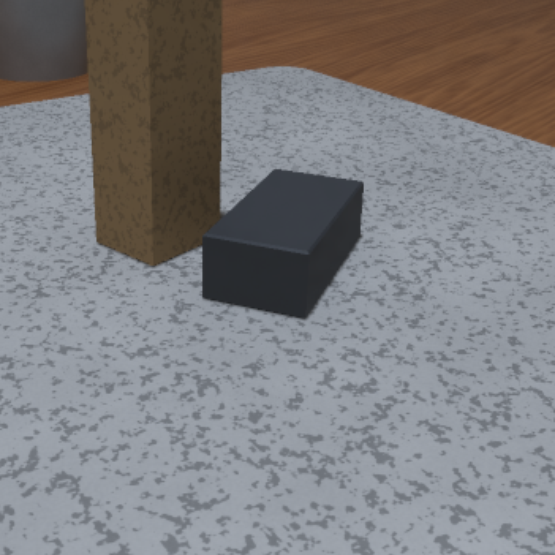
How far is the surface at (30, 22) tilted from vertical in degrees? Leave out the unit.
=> 8
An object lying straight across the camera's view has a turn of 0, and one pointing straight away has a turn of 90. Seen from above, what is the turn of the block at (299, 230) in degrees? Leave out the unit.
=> 71
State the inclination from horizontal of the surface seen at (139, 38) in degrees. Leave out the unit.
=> 90
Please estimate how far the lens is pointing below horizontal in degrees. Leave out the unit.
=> 27
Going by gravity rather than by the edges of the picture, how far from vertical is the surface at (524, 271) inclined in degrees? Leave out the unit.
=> 90
